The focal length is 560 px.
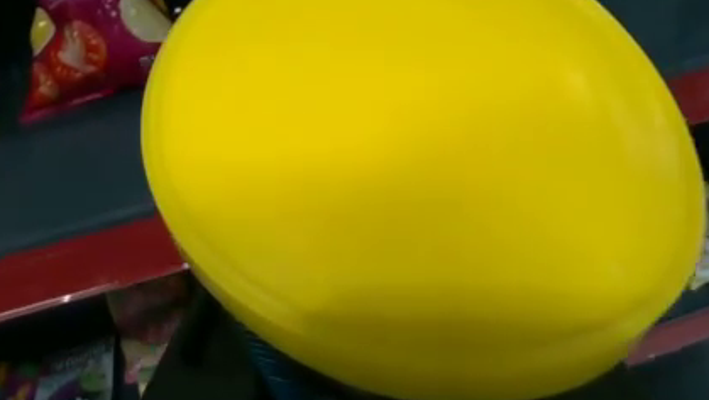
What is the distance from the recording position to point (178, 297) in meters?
0.796

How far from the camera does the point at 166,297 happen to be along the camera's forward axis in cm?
80.3

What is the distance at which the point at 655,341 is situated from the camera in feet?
2.449

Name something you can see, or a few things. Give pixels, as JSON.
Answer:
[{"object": "yellow-lidded can", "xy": [423, 163]}]

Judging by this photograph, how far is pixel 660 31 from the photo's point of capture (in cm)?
47.8

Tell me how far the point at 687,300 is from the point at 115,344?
0.793 m

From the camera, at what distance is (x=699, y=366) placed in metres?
1.155

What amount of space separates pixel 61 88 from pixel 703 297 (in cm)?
81.4

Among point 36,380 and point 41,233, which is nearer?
point 41,233

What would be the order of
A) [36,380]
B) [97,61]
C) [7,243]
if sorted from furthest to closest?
[36,380] → [97,61] → [7,243]

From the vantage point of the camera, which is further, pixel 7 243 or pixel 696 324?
pixel 696 324

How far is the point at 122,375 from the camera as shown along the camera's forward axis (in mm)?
734

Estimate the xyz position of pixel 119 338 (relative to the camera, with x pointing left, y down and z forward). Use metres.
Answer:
(0.345, 0.200, 0.784)

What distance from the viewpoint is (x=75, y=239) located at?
0.347m

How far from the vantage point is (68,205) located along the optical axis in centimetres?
36.7

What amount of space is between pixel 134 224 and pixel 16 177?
0.415 ft

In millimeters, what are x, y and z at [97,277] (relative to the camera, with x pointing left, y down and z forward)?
(170, 50, 355)

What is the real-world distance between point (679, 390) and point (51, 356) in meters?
1.141
